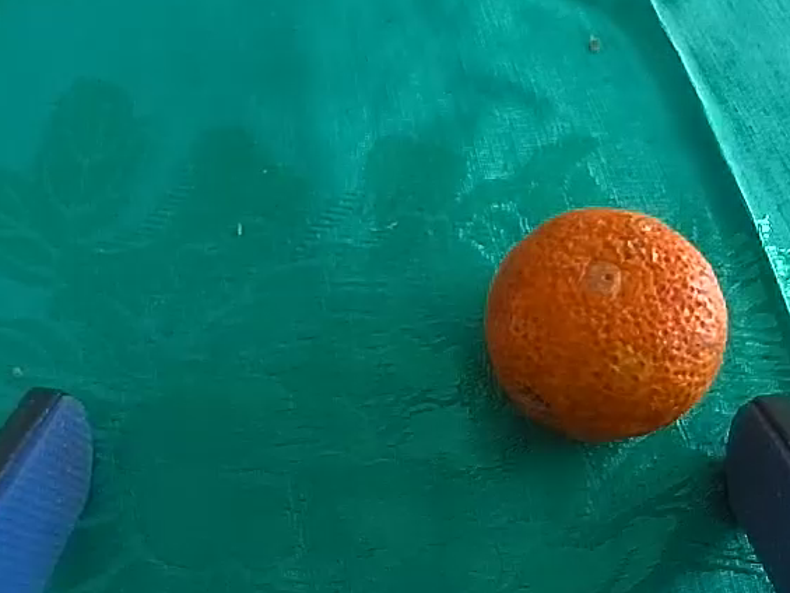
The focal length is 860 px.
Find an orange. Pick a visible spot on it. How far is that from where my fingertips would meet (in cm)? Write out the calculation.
Where the fingertips would meet: pixel (396, 395), depth: about 13.1 cm
Orange: pixel (607, 315), depth: about 10.2 cm
Ahead = object depth - fingertip depth = 10.2 - 13.1 = -2.9 cm
Right of the fingertips: about 2.6 cm
Down from the fingertips: about -1.7 cm
Distance = sqrt(ahead^2 + right^2 + down^2) = sqrt((-2.9)^2 + 2.6^2 + (-1.7)^2) = 4.2 cm
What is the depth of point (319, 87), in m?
0.154
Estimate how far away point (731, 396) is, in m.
0.118
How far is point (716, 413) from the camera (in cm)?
11.6
